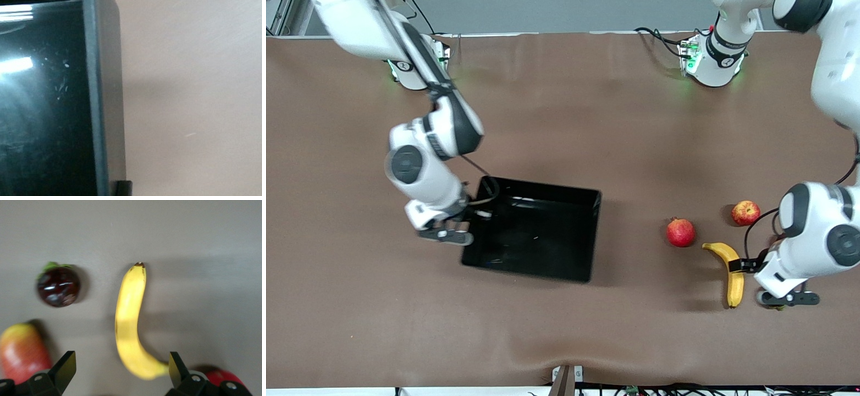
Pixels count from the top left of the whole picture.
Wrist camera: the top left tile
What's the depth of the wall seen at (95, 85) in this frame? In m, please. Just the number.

0.087

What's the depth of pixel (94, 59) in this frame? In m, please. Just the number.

0.086

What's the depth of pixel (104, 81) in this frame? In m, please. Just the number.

0.092

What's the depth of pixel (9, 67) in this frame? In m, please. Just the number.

0.218

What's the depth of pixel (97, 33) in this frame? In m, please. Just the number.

0.085

